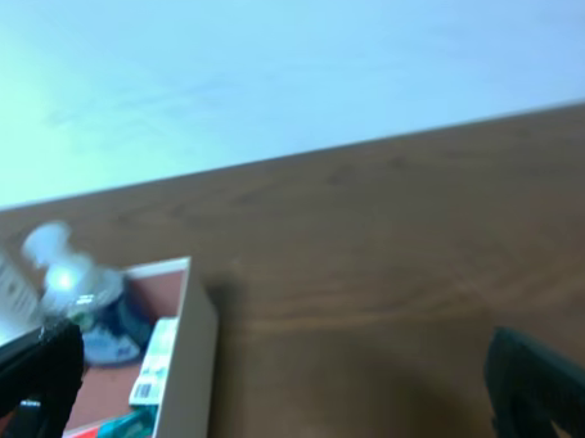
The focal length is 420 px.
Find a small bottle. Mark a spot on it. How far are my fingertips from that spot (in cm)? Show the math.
Where the fingertips would meet: pixel (278, 358), depth: about 9.5 cm
Small bottle: pixel (90, 296), depth: about 36.0 cm
Forward = object depth - fingertip depth = 36.0 - 9.5 = 26.5 cm
Right of the fingertips: about -16.3 cm
Down from the fingertips: about 4.4 cm
Distance = sqrt(forward^2 + right^2 + down^2) = sqrt(26.5^2 + (-16.3)^2 + 4.4^2) = 31.4 cm
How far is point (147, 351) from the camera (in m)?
0.395
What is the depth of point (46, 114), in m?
0.653
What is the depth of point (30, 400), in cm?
8.1
